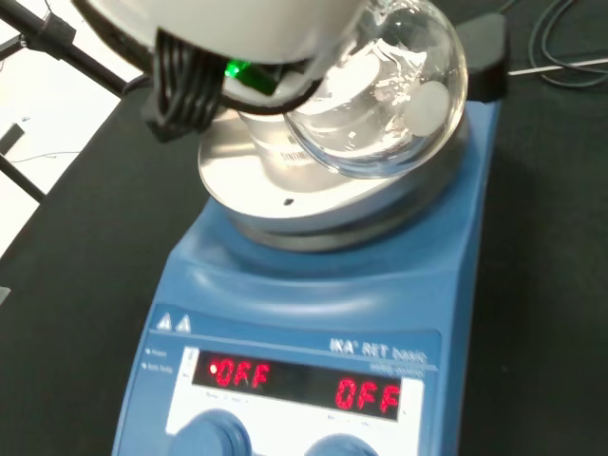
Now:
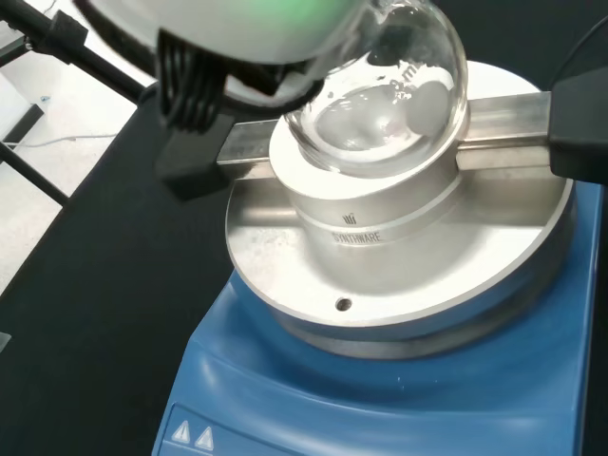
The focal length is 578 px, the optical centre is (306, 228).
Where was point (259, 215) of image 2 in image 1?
[225, 149]
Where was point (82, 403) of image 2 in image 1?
[77, 333]
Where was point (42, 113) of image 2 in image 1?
[22, 132]
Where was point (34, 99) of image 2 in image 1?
[15, 119]
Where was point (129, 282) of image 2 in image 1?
[116, 238]
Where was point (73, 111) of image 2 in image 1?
[54, 129]
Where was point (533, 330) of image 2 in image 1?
[434, 221]
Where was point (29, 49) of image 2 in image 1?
[24, 46]
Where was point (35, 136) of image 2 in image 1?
[17, 153]
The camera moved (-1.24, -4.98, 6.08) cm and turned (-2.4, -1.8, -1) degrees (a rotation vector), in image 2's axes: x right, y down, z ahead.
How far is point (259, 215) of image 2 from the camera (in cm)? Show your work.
Same point in image 1: (225, 149)
Lens distortion: small
With the camera's turn undone = (225, 149) rotated by (2.4, 1.8, 1) degrees = (245, 123)
Parallax in y = 123 − 215 = -92 px
Pixels from centre = 123 − 228 = -105 px
Depth = (focal length × move down − pixels from centre × move ahead) ÷ parallax = (578 × (-4.98) − (-105) × 6.08) ÷ (-92) = (-2878.44 − (-638.4)) ÷ (-92) = -2240.04 ÷ (-92) = 24.3 cm
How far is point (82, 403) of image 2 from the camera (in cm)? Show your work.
Same point in image 1: (77, 333)
Lens distortion: small
With the camera's turn undone = (77, 333) rotated by (2.4, 1.8, 1) degrees = (98, 303)
Parallax in y = 303 − 403 = -100 px
Pixels from centre = 303 − 228 = 75 px
Depth = (focal length × move down − pixels from centre × move ahead) ÷ parallax = (578 × (-4.98) − 75 × 6.08) ÷ (-100) = (-2878.44 − 456) ÷ (-100) = -3334.44 ÷ (-100) = 33.3 cm
